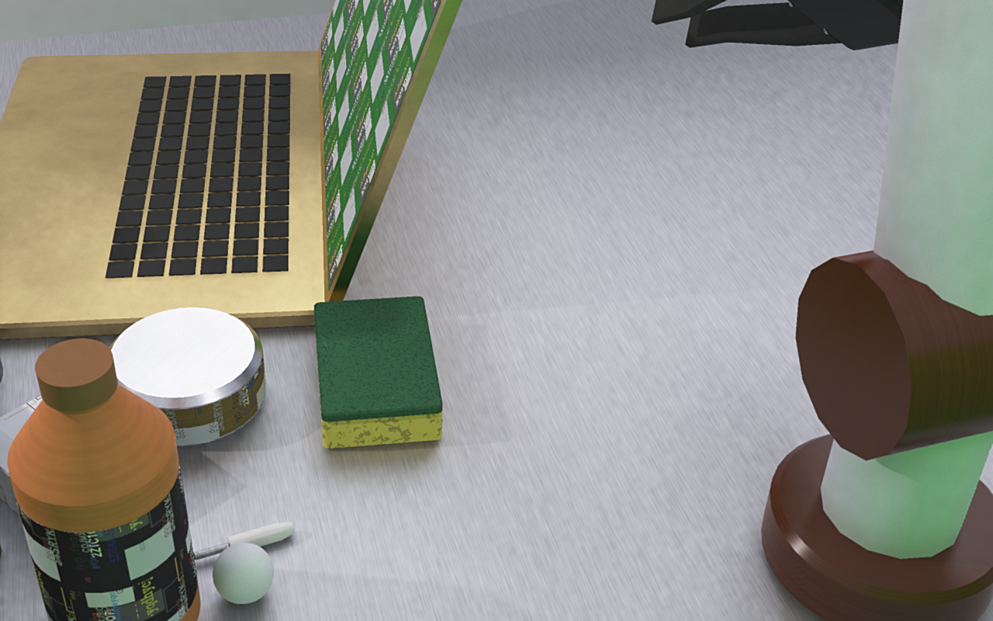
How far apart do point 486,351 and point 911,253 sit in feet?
1.00

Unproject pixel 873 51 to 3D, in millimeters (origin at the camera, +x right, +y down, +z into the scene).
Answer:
(324, -222, 1109)

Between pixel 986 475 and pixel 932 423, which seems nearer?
pixel 932 423

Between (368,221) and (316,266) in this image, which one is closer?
(368,221)

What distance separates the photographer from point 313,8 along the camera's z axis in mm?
1194

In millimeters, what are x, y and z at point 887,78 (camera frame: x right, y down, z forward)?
(324, -193, 1070)

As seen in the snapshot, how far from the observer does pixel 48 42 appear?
1064mm

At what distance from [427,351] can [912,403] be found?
0.960ft

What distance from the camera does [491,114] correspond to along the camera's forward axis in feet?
3.27

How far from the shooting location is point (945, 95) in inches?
19.30

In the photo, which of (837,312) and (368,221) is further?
(368,221)

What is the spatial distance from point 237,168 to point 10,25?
36.5 centimetres

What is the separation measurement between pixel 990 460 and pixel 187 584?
43.2 centimetres

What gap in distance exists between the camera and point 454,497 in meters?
0.67

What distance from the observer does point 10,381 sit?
73.0cm

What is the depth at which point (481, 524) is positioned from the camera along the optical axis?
0.66 metres

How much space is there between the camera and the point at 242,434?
703 mm
